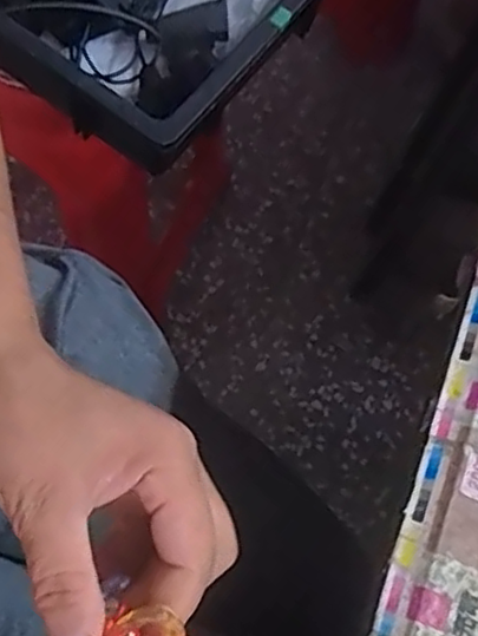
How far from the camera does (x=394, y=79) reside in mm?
1332

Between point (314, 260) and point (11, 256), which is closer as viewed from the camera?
point (11, 256)

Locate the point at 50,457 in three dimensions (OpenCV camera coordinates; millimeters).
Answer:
(-66, 48, 265)

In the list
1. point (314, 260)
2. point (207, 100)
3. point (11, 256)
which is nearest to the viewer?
point (11, 256)

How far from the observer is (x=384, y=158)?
1195mm

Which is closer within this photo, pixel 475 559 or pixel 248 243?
pixel 475 559

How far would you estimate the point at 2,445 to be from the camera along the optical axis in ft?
0.875

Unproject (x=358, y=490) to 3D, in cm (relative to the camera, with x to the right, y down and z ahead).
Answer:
(15.9, 23.4, 106.2)

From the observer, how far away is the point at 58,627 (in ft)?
0.823

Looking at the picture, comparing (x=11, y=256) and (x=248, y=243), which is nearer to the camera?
(x=11, y=256)

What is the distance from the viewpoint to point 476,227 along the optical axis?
108.5cm

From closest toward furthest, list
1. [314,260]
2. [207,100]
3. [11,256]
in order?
[11,256] → [207,100] → [314,260]

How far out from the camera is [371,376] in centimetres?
110.5

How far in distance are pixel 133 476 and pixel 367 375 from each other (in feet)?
2.831

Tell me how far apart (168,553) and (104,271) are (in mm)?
310

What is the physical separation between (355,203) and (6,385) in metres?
0.977

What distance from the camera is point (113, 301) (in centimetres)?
54.1

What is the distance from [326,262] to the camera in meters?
1.165

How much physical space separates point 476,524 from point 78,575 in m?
0.173

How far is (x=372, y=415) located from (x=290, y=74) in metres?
0.571

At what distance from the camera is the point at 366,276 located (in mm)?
1156

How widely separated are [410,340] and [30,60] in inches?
26.99

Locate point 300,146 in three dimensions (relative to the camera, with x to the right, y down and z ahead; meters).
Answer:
(0.094, -0.268, 1.243)
